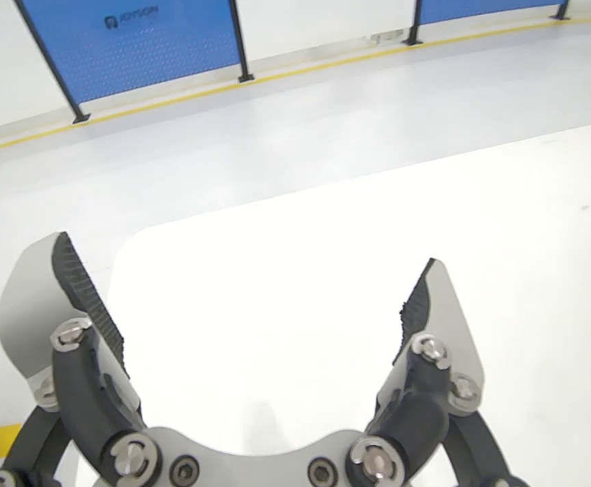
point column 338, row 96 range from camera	2.16 m
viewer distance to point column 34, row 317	0.08 m
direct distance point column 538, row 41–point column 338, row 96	1.70 m
